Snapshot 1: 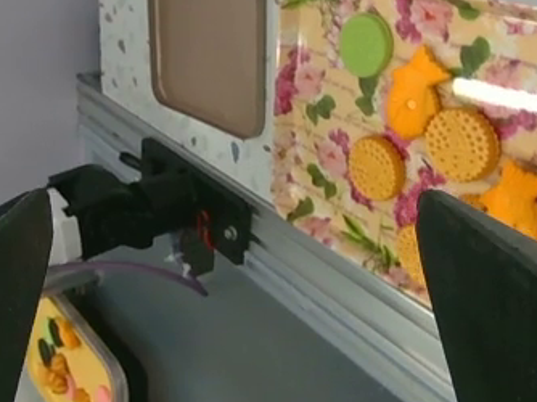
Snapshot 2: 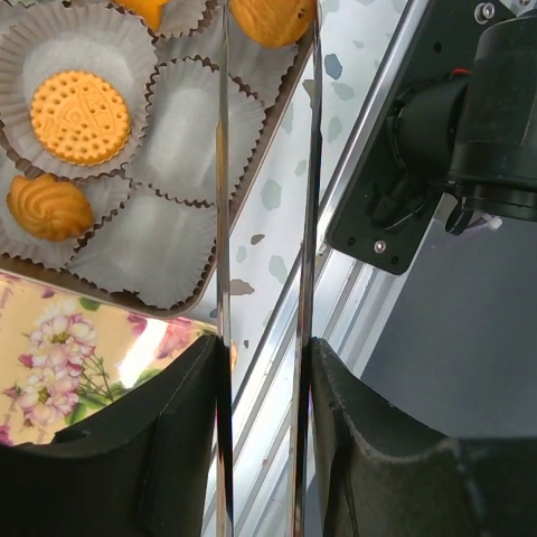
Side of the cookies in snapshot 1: right.
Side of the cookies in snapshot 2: left.
